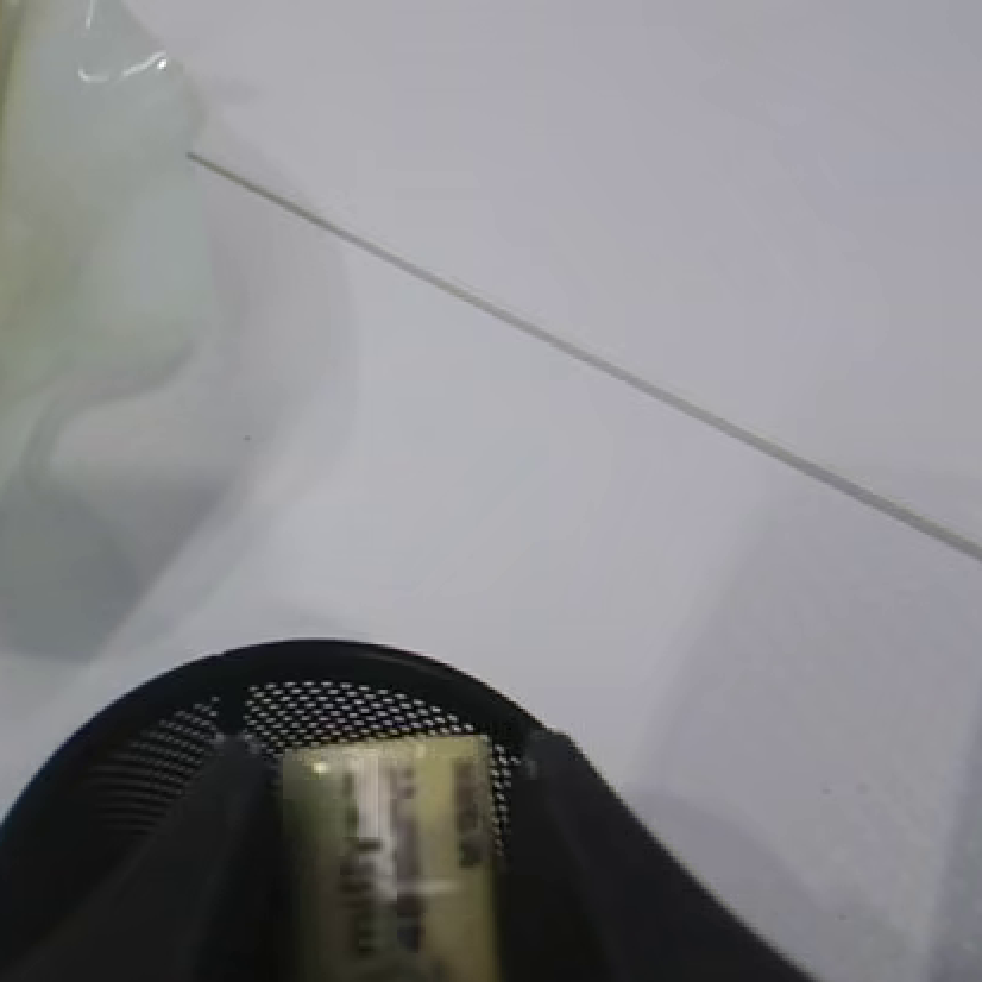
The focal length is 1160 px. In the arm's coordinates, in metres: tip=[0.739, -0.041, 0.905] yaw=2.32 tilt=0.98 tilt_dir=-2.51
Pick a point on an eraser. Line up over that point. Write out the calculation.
Eraser: at (393, 907)
Going straight down, the gripper lands at: (390, 770)
Offset right in the picture ≈ -0.001 m
Offset up in the picture ≈ -0.016 m
Picture right, in the arm's axes = (cos(yaw), sin(yaw)) = (cos(2.32), sin(2.32)) = (-0.681, 0.732)
Picture up, in the arm's axes = (-sin(yaw), cos(yaw)) = (-0.732, -0.681)
Move = offset right · picture right + offset up · picture up = -0.001 · (-0.681, 0.732) + (-0.016) · (-0.732, -0.681) = (0.012, 0.010) m
New position = tip + move = (0.739, -0.041) + (0.012, 0.010) = (0.751, -0.031) m
Length of the move = √(0.012² + 0.010²) = 0.016 m
Lined up before moving (within 0.02 m)? 0.016 < 0.02, so yes
